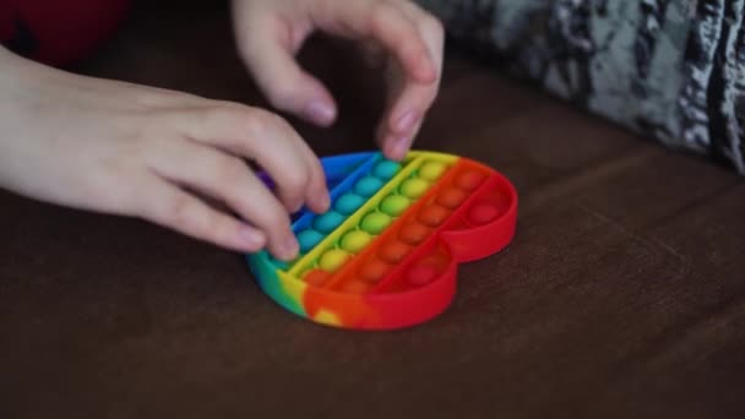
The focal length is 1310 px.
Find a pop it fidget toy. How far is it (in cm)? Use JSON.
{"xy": [391, 239], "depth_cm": 56.9}
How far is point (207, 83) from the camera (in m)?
0.69
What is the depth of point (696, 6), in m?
0.60
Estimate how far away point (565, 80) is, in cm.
67.2
